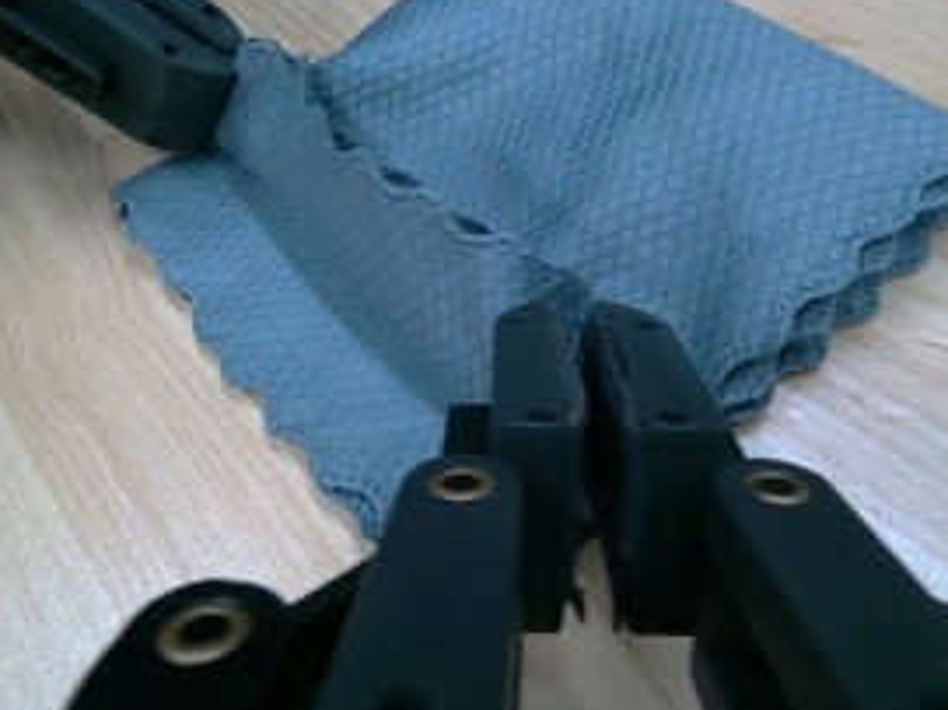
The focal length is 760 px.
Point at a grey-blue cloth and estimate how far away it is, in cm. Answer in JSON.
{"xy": [571, 141], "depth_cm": 13.4}
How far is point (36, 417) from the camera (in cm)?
13.6
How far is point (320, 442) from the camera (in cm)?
11.2
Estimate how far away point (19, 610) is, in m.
0.117
